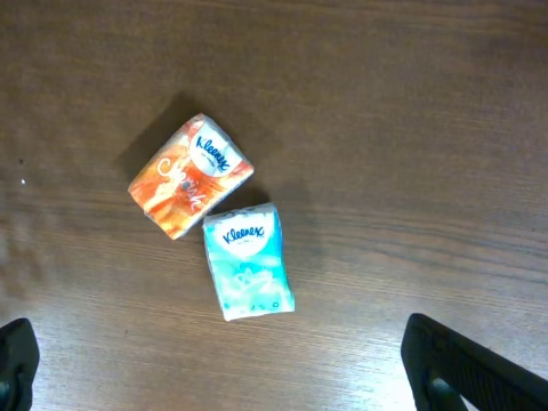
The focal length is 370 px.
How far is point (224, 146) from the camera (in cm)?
24.9
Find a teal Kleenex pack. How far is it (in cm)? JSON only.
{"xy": [242, 232], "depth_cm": 25.2}
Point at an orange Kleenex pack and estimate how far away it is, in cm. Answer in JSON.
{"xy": [196, 169], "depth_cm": 25.2}
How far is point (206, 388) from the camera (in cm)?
31.0
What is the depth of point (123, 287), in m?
0.298
